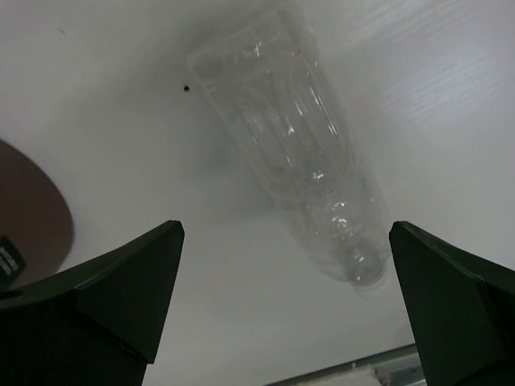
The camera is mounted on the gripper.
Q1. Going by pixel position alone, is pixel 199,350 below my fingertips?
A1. yes

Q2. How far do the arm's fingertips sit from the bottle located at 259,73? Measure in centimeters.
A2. 10.6 centimeters

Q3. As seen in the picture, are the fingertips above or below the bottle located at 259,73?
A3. below

